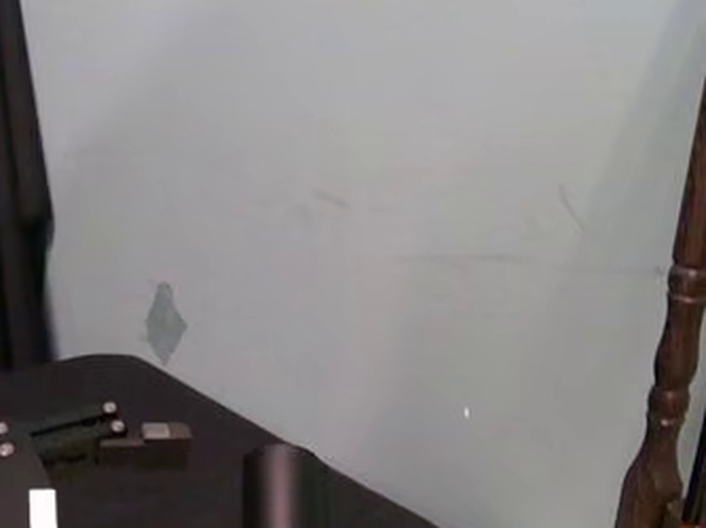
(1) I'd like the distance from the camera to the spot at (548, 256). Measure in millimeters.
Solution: around 436 millimeters
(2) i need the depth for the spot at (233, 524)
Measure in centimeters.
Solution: around 49.3 centimeters
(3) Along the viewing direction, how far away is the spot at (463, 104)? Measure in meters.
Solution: around 0.463 meters
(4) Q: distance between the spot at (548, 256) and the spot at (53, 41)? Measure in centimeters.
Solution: around 55.0 centimeters
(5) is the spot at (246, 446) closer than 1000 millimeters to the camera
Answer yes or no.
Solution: yes
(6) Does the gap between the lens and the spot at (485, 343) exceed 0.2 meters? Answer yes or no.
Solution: yes
